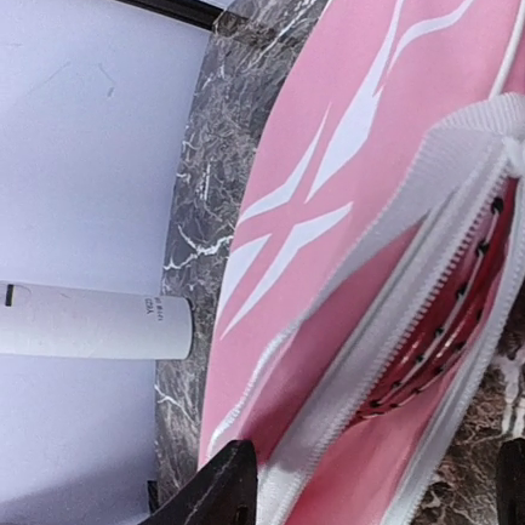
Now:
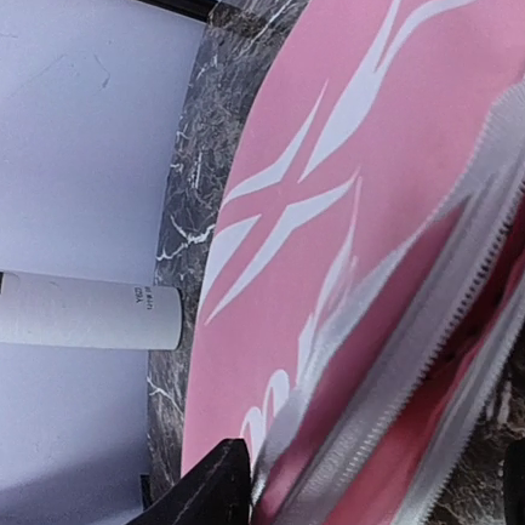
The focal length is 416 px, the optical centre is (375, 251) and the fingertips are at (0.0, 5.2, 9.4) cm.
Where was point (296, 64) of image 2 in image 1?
[304, 84]
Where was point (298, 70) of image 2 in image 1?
[306, 91]
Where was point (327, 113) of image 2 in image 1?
[330, 135]
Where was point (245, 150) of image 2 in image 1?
[258, 170]
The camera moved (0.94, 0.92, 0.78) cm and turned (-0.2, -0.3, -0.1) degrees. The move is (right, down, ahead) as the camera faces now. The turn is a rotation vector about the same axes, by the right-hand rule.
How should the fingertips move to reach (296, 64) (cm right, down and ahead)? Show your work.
Match in image 1: (304, 84)
Lens distortion: too large to triangulate
Depth ≈ 24.1 cm
Right of the camera ≈ -5.0 cm
Down from the camera ≈ -11.8 cm
From the fingertips = (right, down, depth) - fingertips = (-5.0, -11.8, 24.1) - (0.0, 5.2, 9.4) = (-5.0, -17.0, 14.7) cm
Between the fingers? no
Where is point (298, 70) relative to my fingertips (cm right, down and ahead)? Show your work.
Match in image 1: (306, 91)
Lens distortion: too large to triangulate
Depth ≈ 23.8 cm
Right of the camera ≈ -4.8 cm
Down from the camera ≈ -11.2 cm
From the fingertips = (right, down, depth) - fingertips = (-4.8, -11.2, 23.8) - (0.0, 5.2, 9.4) = (-4.8, -16.4, 14.4) cm
Between the fingers? no
